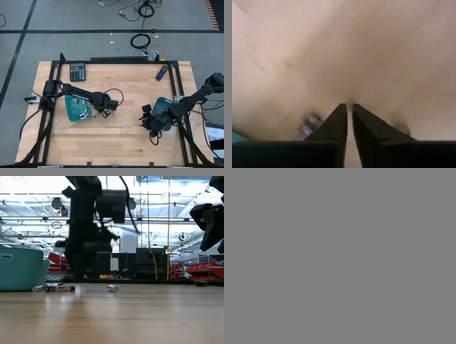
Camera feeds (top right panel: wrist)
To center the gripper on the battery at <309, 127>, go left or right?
Left
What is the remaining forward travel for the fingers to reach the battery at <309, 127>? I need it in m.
0.006 m
